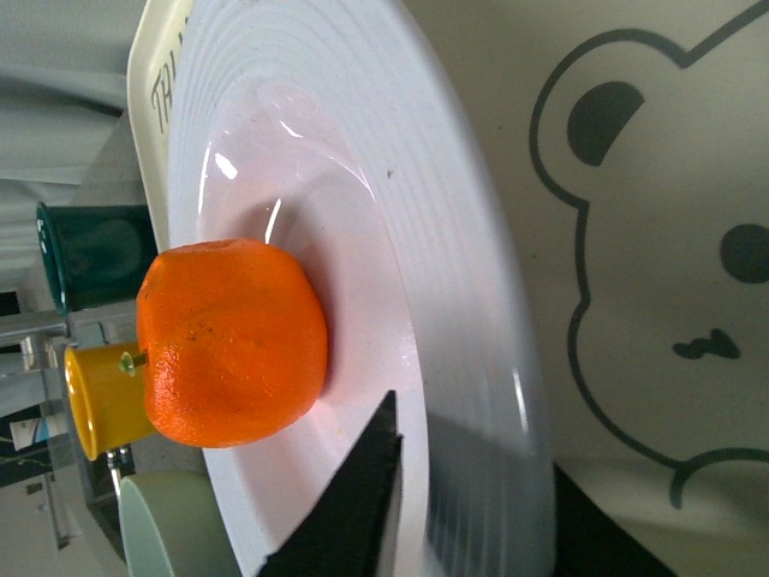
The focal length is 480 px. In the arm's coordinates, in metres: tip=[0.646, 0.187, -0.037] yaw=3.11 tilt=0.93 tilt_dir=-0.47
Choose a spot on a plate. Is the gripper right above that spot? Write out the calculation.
Plate: pixel (325, 144)
Spot straight below the gripper: (495, 377)
Gap right in the image ≈ -0.055 m
Gap up in the image ≈ 0.057 m
Image right, in the arm's axes = (cos(yaw), sin(yaw)) = (cos(3.11), sin(3.11)) = (-1.000, 0.032)
Image up, in the arm's axes = (-sin(yaw), cos(yaw)) = (-0.032, -1.000)
Move = gap right * image right + gap up * image up = -0.055 * (-1.000, 0.032) + 0.057 * (-0.032, -1.000) = (0.053, -0.059) m
Target = tip + move = (0.646, 0.187) + (0.053, -0.059) = (0.699, 0.128) m
Length of the move = sqrt(0.053^2 + (-0.059)^2) = 0.079 m
Lined up (within 0.02 m)? 0.079 >= 0.02, so no
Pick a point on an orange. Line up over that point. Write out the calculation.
Orange: pixel (231, 323)
Spot straight below the gripper: (495, 377)
Gap right in the image ≈ -0.071 m
Gap up in the image ≈ 0.004 m
Image right, in the arm's axes = (cos(yaw), sin(yaw)) = (cos(3.11), sin(3.11)) = (-1.000, 0.032)
Image up, in the arm's axes = (-sin(yaw), cos(yaw)) = (-0.032, -1.000)
Move = gap right * image right + gap up * image up = -0.071 * (-1.000, 0.032) + 0.004 * (-0.032, -1.000) = (0.071, -0.006) m
Target = tip + move = (0.646, 0.187) + (0.071, -0.006) = (0.717, 0.181) m
Length of the move = sqrt(0.071^2 + (-0.006)^2) = 0.071 m
Lined up before the move (within 0.02 m)? 0.071 >= 0.02, so no
